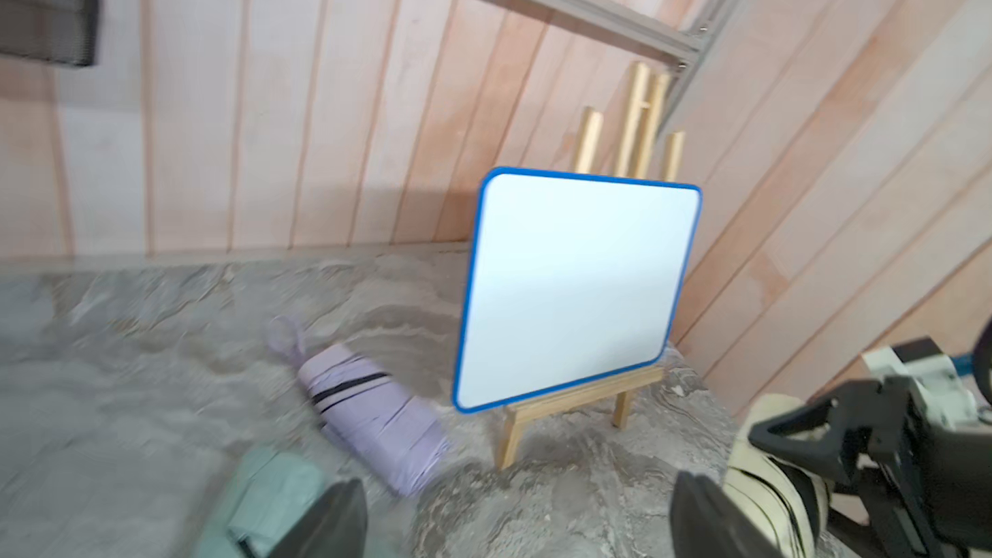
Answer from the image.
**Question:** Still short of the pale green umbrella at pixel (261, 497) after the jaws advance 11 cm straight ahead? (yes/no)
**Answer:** yes

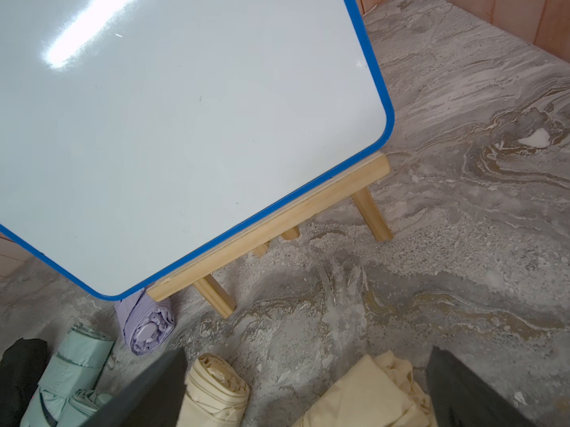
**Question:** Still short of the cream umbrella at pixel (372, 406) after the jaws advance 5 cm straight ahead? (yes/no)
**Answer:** no

